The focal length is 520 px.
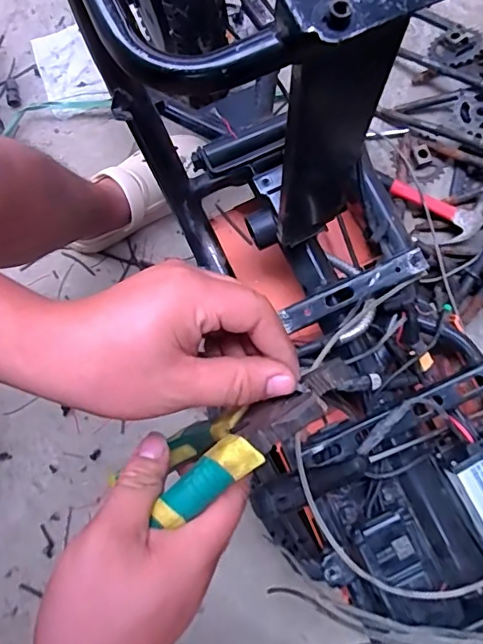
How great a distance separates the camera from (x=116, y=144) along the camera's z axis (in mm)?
859

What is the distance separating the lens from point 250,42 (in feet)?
0.684

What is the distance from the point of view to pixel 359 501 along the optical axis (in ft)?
1.862

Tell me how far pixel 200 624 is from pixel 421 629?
1.275 feet

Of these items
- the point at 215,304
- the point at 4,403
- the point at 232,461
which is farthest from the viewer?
the point at 4,403

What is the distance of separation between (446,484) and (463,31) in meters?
0.749

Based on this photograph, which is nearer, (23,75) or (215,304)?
(215,304)

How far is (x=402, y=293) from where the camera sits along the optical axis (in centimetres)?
53.5

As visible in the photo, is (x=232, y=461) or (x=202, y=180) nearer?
(x=232, y=461)

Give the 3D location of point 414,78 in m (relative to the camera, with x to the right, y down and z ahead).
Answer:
(0.301, -0.433, 0.858)

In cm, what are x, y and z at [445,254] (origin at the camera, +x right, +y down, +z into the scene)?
(31.1, -12.1, 82.7)

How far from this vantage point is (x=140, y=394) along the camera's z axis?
264mm

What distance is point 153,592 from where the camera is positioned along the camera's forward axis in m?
0.276

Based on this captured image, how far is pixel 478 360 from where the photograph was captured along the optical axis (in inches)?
21.43

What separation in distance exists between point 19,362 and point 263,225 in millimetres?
316

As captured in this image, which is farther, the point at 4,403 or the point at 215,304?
the point at 4,403

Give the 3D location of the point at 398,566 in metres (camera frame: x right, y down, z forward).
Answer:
(0.132, 0.196, 0.529)

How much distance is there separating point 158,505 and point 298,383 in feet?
0.324

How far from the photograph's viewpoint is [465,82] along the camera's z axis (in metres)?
0.839

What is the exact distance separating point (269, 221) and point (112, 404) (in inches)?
11.96

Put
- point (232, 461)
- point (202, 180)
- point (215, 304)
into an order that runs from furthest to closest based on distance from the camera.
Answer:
1. point (202, 180)
2. point (232, 461)
3. point (215, 304)

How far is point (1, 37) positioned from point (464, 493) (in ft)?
3.207

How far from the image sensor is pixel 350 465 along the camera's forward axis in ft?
1.656
